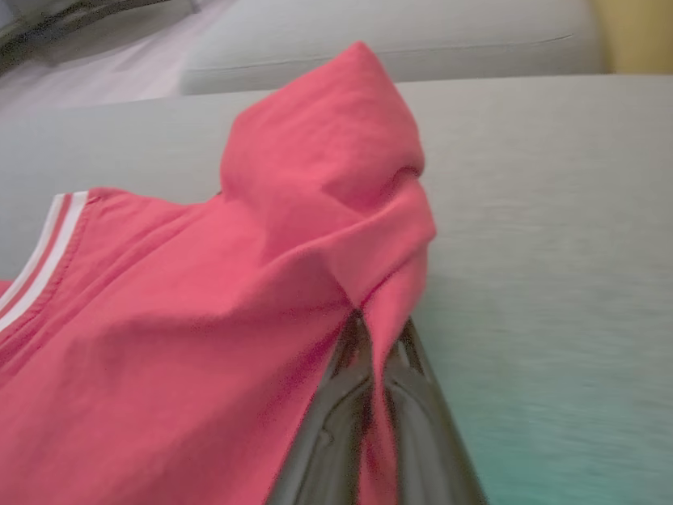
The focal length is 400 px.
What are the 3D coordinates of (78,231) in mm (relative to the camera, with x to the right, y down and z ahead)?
(-137, -10, 224)

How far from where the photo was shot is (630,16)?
0.39m

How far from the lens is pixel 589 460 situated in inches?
4.45

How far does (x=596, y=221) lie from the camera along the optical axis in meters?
0.18

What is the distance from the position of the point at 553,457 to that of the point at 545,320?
0.170 ft

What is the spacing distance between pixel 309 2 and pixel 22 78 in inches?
80.15

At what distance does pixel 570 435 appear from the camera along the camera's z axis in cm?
11.9

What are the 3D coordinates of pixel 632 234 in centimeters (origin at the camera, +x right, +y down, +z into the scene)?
(13.3, -0.9, 16.7)

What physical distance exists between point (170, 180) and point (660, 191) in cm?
28.8

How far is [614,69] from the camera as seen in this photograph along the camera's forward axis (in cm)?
43.0

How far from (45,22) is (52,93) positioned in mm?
964

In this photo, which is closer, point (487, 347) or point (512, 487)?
point (512, 487)

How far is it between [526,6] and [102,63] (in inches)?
76.92

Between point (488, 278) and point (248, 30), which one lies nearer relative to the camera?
point (488, 278)

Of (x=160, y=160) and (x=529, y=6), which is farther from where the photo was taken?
(x=529, y=6)

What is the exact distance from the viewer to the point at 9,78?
2.04 m

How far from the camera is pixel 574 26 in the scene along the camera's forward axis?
46.6cm

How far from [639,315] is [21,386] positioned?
0.23 meters

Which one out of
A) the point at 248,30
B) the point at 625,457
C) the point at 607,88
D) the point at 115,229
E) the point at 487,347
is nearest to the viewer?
the point at 625,457

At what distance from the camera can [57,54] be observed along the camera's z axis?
2.15 metres

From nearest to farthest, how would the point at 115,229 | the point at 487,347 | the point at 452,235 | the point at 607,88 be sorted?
the point at 487,347 → the point at 452,235 → the point at 115,229 → the point at 607,88

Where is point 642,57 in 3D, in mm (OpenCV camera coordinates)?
(311, -200, 386)

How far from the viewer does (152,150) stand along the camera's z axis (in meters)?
0.33
